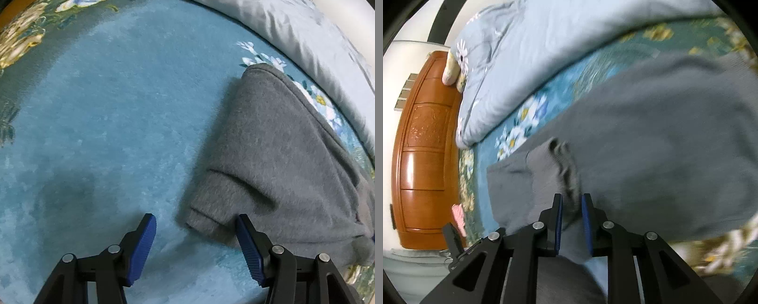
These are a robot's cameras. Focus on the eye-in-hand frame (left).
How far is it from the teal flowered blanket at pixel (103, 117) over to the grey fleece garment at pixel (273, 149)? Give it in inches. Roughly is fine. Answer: 5
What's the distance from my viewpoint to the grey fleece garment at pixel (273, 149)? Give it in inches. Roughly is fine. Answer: 5
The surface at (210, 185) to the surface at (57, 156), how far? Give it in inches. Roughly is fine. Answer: 5
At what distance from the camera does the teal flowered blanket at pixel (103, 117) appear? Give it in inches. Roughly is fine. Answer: 5
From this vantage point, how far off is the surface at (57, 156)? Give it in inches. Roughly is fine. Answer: 4
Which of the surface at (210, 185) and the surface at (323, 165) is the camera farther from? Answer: surface at (323, 165)
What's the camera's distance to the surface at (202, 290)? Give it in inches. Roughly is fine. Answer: 4
